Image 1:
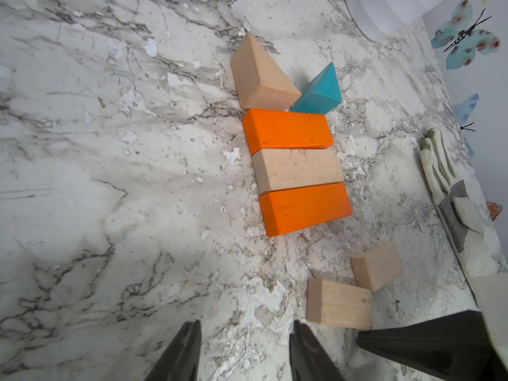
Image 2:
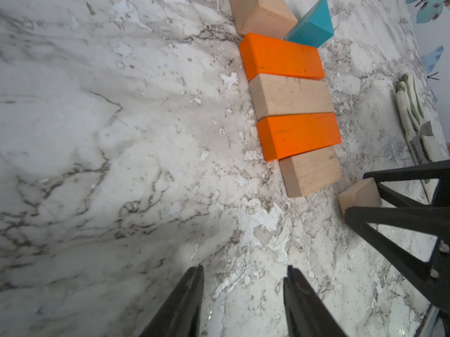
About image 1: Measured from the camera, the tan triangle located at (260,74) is 15.6 cm away.
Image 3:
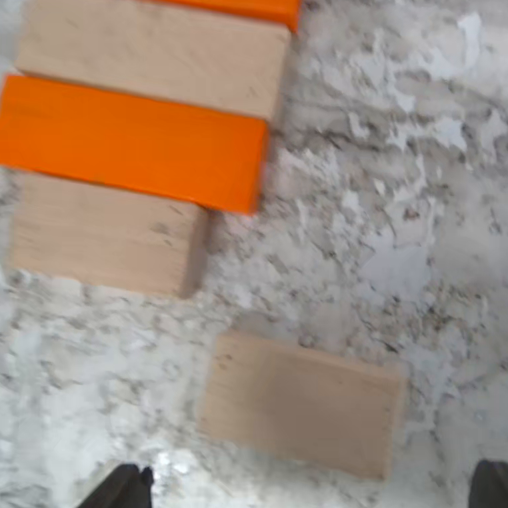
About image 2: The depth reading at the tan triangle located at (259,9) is 13.7 cm.
